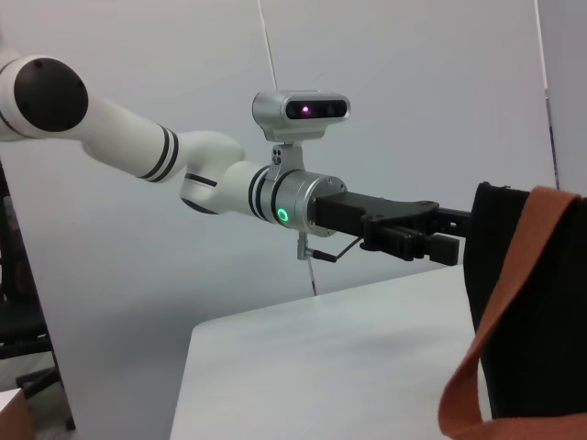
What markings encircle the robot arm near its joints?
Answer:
Dark bands
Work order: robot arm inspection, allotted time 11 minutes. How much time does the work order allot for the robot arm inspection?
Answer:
The work order allots 11 minutes for the inspection.
Is the separation between the bag at pixel <503, 275> and the camera under 20 centimeters?
Answer:
Nope.
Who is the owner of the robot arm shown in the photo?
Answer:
The photo does not indicate who owns the robot arm.
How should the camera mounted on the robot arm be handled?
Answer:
Gently, without touching its lenses
What distance is the point at <205, 423> from the camera at?
Answer:
51.9 centimeters.
